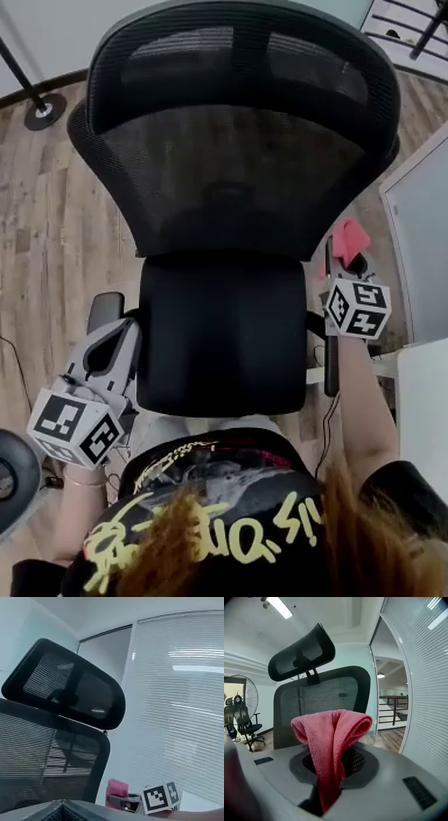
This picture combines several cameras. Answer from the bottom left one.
**Estimate the true distance between point 50,607 and the backrest located at 25,759. [cm]**
216.3 cm.

**Is point 139,637 nearer to the camera than the backrest located at 25,759, or the other way round?**
The backrest located at 25,759.

**Give the depth of point 7,748 relative to the camera. [cm]**
26.3 cm.

